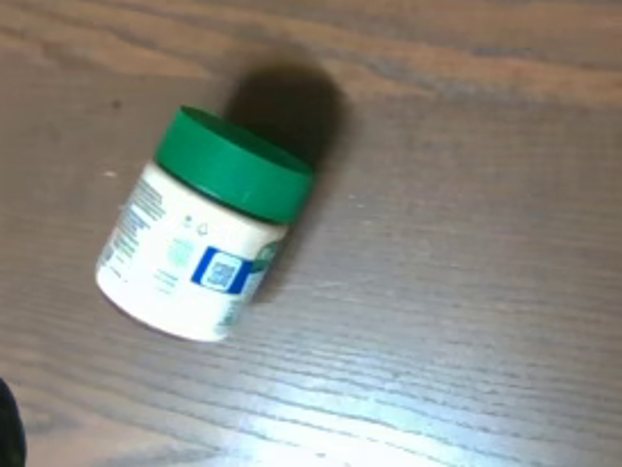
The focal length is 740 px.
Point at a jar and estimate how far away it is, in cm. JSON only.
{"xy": [219, 192], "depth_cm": 29.4}
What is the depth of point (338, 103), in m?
0.35
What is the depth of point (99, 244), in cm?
37.3
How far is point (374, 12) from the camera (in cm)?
34.7
